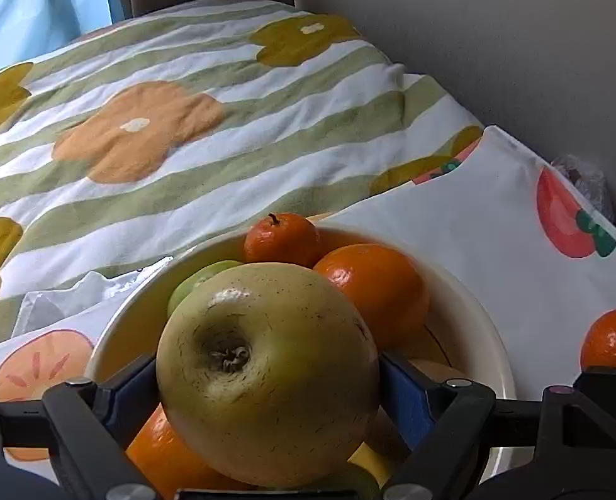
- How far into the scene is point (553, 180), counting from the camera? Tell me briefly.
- Somewhere near 294 millimetres.
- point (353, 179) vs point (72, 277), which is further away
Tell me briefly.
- Farther: point (353, 179)
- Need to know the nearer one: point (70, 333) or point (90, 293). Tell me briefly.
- Point (70, 333) is closer.
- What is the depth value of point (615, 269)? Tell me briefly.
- Looks like 242 millimetres.
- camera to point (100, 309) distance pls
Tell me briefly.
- Around 276 millimetres.
